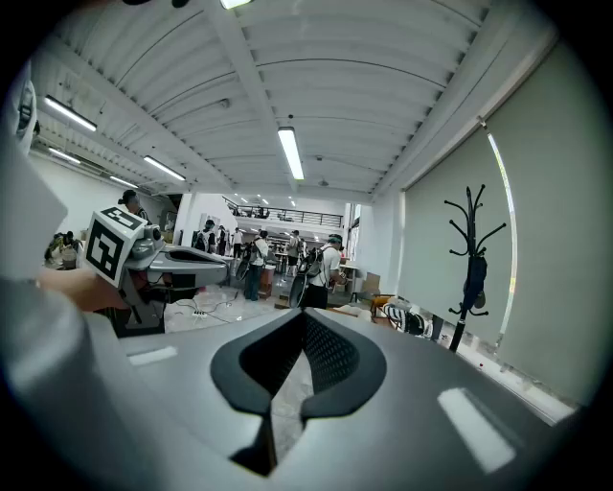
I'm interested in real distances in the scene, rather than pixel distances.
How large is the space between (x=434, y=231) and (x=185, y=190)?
21.189ft

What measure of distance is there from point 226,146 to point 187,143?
33.03 inches

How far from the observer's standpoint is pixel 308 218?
5.081m

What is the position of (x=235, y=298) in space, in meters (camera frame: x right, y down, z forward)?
(-1.582, 1.288, 2.930)

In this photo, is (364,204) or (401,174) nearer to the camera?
(401,174)

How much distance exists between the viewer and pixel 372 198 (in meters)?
3.369

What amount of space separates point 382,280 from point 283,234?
11.261 feet

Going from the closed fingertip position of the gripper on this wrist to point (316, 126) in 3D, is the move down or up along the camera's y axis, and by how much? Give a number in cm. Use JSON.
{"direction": "up", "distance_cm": 159.7}

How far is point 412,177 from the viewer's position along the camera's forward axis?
179.8 cm

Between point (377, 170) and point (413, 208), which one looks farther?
point (377, 170)

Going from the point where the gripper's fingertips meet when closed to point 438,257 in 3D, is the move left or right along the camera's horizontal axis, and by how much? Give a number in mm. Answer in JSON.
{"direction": "right", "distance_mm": 1542}

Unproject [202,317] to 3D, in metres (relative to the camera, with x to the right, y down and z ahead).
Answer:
(-1.614, 1.200, 1.826)

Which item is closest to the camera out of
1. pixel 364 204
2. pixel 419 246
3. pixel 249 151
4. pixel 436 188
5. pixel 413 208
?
pixel 436 188

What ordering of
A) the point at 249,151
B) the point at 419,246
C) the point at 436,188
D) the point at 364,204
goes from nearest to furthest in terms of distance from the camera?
the point at 436,188, the point at 419,246, the point at 249,151, the point at 364,204

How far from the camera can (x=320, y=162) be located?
2.492m

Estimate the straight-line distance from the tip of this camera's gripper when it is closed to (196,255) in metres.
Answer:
0.182

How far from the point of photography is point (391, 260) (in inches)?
87.53

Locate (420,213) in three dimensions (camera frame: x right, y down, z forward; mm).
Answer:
(1666, -406, 1776)

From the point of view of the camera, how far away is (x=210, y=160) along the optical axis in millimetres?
2639

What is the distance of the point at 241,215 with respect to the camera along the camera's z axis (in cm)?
483.8

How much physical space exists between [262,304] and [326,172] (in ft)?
10.178

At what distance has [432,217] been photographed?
1498 mm

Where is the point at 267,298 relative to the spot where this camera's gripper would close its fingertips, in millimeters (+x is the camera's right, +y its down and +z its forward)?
(-924, 1350, 3226)

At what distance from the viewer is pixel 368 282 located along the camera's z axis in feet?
9.800

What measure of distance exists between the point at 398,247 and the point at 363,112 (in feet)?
6.786

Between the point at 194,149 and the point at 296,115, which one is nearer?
the point at 296,115

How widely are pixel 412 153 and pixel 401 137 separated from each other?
26.5cm
